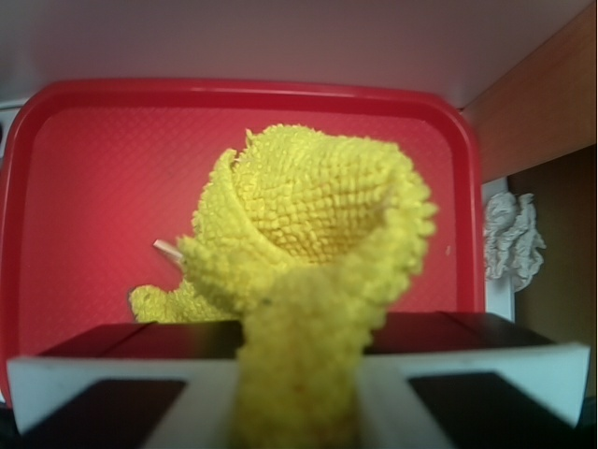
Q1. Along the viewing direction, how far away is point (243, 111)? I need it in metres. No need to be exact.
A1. 0.26

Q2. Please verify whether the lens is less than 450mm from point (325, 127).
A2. yes

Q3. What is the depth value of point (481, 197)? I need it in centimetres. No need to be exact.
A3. 26

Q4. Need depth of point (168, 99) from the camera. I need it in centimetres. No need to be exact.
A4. 25

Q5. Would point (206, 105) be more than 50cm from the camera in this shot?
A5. no

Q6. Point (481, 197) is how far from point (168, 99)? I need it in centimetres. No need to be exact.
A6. 28

